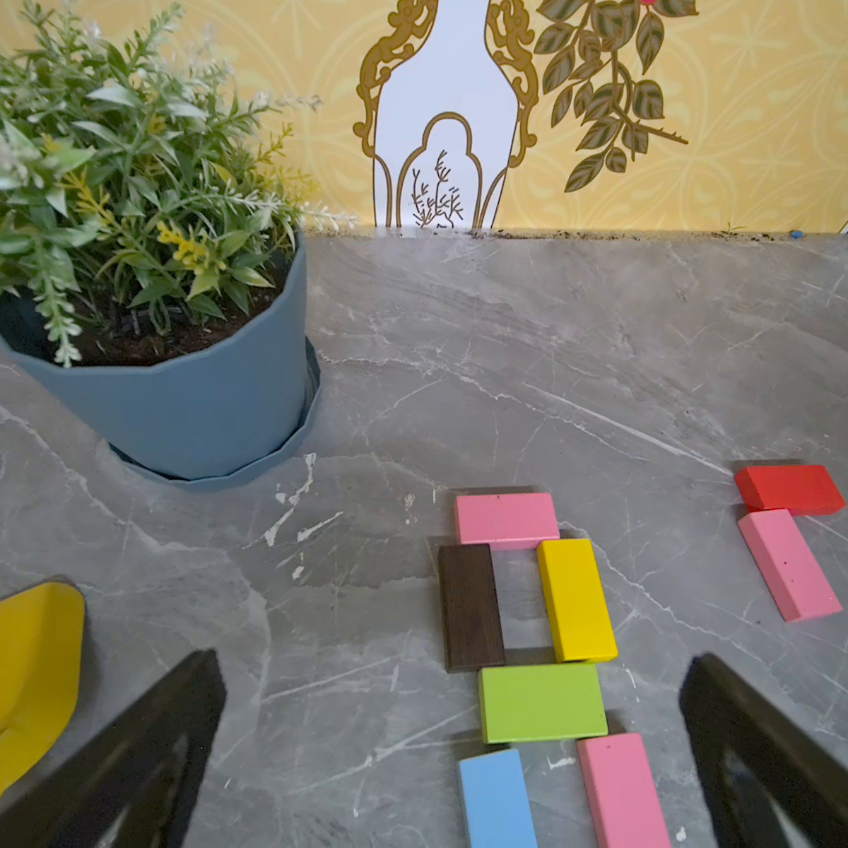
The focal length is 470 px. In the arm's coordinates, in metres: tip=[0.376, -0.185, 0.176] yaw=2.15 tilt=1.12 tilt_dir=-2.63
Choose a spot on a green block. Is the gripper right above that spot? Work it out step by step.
Green block: pixel (540, 702)
Going straight down, the gripper lands at: (402, 745)
Error right in the image ≈ 0.066 m
Error up in the image ≈ 0.015 m
Image right, in the arm's axes = (cos(yaw), sin(yaw)) = (cos(2.15), sin(2.15)) = (-0.547, 0.837)
Image up, in the arm's axes = (-sin(yaw), cos(yaw)) = (-0.837, -0.547)
Move = error right × image right + error up × image up = 0.066 × (-0.547, 0.837) + 0.015 × (-0.837, -0.547) = (-0.049, 0.047) m
Target = tip + move = (0.376, -0.185) + (-0.049, 0.047) = (0.327, -0.138) m
Distance to move = √((-0.049)² + 0.047²) = 0.068 m
Lined up (within 0.02 m)? 0.068 ≥ 0.02, so no
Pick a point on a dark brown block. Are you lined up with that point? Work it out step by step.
Dark brown block: pixel (474, 646)
Going straight down, the gripper lands at: (402, 745)
Error right in the image ≈ 0.034 m
Error up in the image ≈ 0.039 m
Image right, in the arm's axes = (cos(yaw), sin(yaw)) = (cos(2.15), sin(2.15)) = (-0.547, 0.837)
Image up, in the arm's axes = (-sin(yaw), cos(yaw)) = (-0.837, -0.547)
Move = error right × image right + error up × image up = 0.034 × (-0.547, 0.837) + 0.039 × (-0.837, -0.547) = (-0.051, 0.007) m
Target = tip + move = (0.376, -0.185) + (-0.051, 0.007) = (0.325, -0.178) m
Distance to move = √((-0.051)² + 0.007²) = 0.051 m
Lined up (within 0.02 m)? 0.051 ≥ 0.02, so no
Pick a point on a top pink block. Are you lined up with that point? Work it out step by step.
Top pink block: pixel (507, 522)
Going straight down, the gripper lands at: (402, 745)
Error right in the image ≈ 0.057 m
Error up in the image ≈ 0.103 m
Image right, in the arm's axes = (cos(yaw), sin(yaw)) = (cos(2.15), sin(2.15)) = (-0.547, 0.837)
Image up, in the arm's axes = (-sin(yaw), cos(yaw)) = (-0.837, -0.547)
Move = error right × image right + error up × image up = 0.057 × (-0.547, 0.837) + 0.103 × (-0.837, -0.547) = (-0.117, -0.009) m
Target = tip + move = (0.376, -0.185) + (-0.117, -0.009) = (0.259, -0.194) m
Distance to move = √((-0.117)² + (-0.009)²) = 0.117 m
Lined up (within 0.02 m)? 0.117 ≥ 0.02, so no
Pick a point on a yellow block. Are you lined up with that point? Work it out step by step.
Yellow block: pixel (574, 590)
Going straight down, the gripper lands at: (402, 745)
Error right in the image ≈ 0.091 m
Error up in the image ≈ 0.066 m
Image right, in the arm's axes = (cos(yaw), sin(yaw)) = (cos(2.15), sin(2.15)) = (-0.547, 0.837)
Image up, in the arm's axes = (-sin(yaw), cos(yaw)) = (-0.837, -0.547)
Move = error right × image right + error up × image up = 0.091 × (-0.547, 0.837) + 0.066 × (-0.837, -0.547) = (-0.105, 0.040) m
Target = tip + move = (0.376, -0.185) + (-0.105, 0.040) = (0.271, -0.145) m
Distance to move = √((-0.105)² + 0.040²) = 0.112 m
Lined up (within 0.02 m)? 0.112 ≥ 0.02, so no
